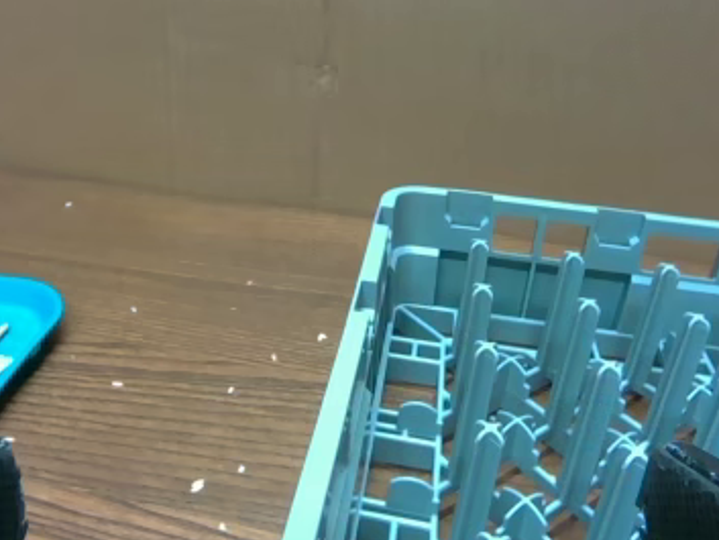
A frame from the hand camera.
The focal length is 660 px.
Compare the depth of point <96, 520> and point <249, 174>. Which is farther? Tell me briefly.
Point <249, 174> lies farther out.
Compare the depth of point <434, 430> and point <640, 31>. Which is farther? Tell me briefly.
Point <640, 31> lies farther out.
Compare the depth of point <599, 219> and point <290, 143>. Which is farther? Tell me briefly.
Point <290, 143> lies farther out.
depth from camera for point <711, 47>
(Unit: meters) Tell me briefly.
Point <711, 47> sits about 0.529 m away.
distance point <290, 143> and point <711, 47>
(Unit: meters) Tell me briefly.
Best guess: 0.365 m.
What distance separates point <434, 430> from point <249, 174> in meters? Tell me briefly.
That's roughly 0.365 m.
